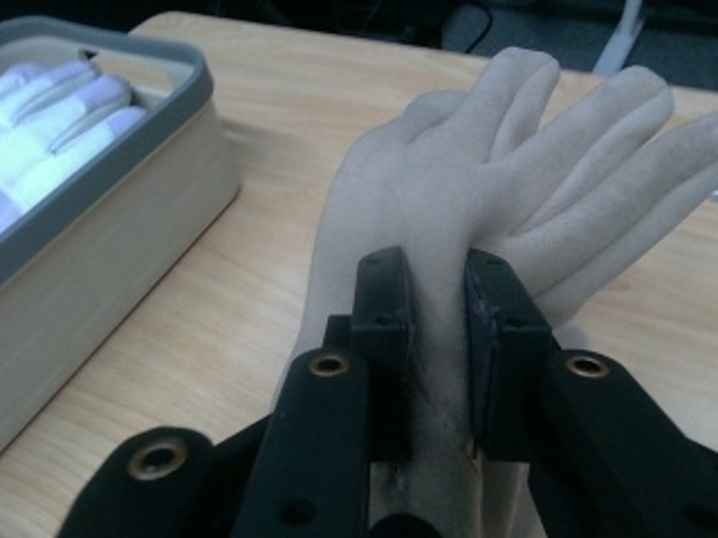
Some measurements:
Prompt: Depth of the beige glove at (532, 167) from the viewer?
[A] 44.3 centimeters [B] 29.1 centimeters [C] 12.6 centimeters [D] 19.2 centimeters
Response: C

Prompt: Say how far the spot at pixel (319, 93) is from the beige glove at (532, 167).
[A] 18.1 centimeters [B] 6.6 centimeters [C] 10.9 centimeters [D] 30.0 centimeters
Response: D

Prompt: What's the 3D distance the spot at pixel (335, 68) to the spot at pixel (541, 39)?
[A] 134.9 centimeters [B] 70.9 centimeters [C] 256.7 centimeters [D] 488.5 centimeters
Response: A

Prompt: From the camera, how far is the spot at pixel (571, 59)?
[A] 75.2 centimeters [B] 263.7 centimeters [C] 140.8 centimeters
Response: C

Prompt: Which of the spot at pixel (335, 68) or the spot at pixel (167, 364) is the shorter distance from the camera?
[A] the spot at pixel (167, 364) [B] the spot at pixel (335, 68)
Response: A

